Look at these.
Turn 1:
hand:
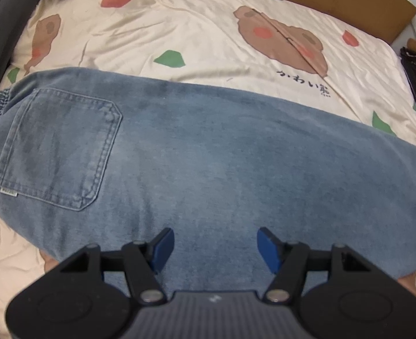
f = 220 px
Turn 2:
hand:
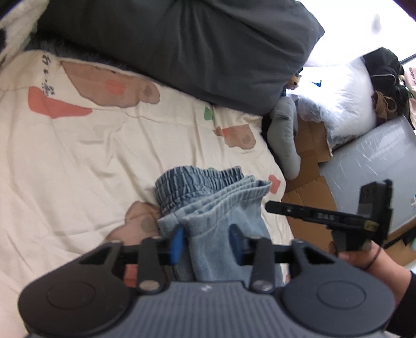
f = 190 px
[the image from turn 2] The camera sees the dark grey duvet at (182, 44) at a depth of 0.30 m.
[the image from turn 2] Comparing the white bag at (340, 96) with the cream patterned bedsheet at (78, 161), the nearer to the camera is the cream patterned bedsheet.
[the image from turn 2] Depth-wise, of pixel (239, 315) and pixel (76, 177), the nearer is pixel (239, 315).
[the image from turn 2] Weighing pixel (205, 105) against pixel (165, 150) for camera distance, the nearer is pixel (165, 150).
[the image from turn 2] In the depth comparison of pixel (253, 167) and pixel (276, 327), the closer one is pixel (276, 327).
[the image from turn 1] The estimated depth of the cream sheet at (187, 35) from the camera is 0.32 m.
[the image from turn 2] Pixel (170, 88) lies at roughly 0.39 m from the camera.
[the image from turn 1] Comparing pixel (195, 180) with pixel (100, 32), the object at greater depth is pixel (100, 32).
